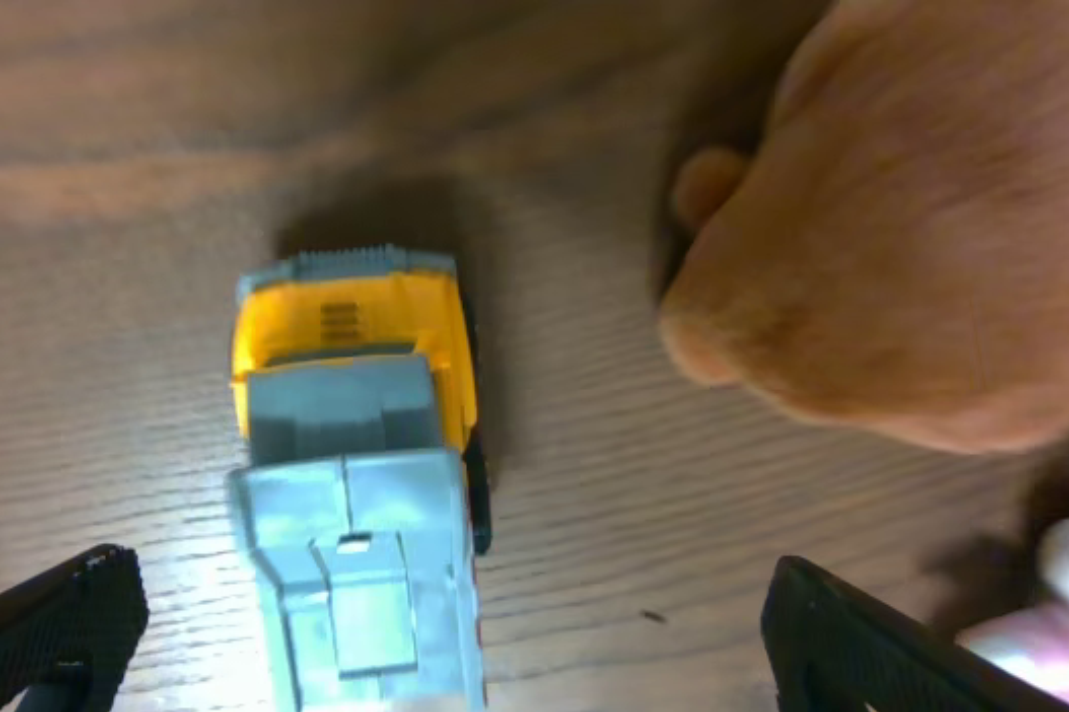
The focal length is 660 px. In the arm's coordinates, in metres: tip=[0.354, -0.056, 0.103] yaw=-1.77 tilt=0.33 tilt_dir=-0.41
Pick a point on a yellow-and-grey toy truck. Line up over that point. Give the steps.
Yellow-and-grey toy truck: at (360, 506)
Spot straight below the gripper: (432, 521)
Error right in the image: about -0.015 m
Error up in the image: about 0.003 m
Image right, in the arm's axes = (cos(yaw), sin(yaw)) = (cos(-1.77), sin(-1.77)) = (-0.198, -0.980)
Image up, in the arm's axes = (-sin(yaw), cos(yaw)) = (0.980, -0.198)
Move = error right * image right + error up * image up = -0.015 * (-0.198, -0.980) + 0.003 * (0.980, -0.198) = (0.006, 0.014) m
New position = tip + move = (0.354, -0.056) + (0.006, 0.014) = (0.360, -0.042) m
Length of the move = sqrt(0.006^2 + 0.014^2) = 0.015 m
Lined up already (within 0.02 m)? 0.015 < 0.02, so yes
